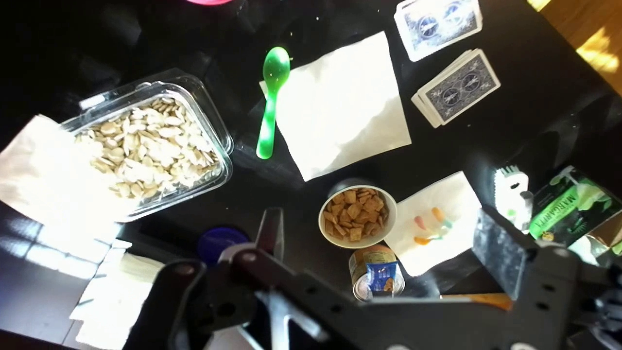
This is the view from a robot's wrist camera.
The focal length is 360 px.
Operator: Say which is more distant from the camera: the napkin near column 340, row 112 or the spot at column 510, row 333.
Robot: It would be the napkin near column 340, row 112.
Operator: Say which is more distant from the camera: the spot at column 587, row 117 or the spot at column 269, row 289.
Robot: It would be the spot at column 587, row 117.
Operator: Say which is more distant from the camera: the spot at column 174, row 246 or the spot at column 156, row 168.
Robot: It would be the spot at column 174, row 246.
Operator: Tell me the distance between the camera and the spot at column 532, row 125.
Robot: Looks like 51 cm.
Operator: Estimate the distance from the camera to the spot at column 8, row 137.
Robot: Looks like 48 cm.
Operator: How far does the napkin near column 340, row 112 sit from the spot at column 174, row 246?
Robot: They're about 35 cm apart.
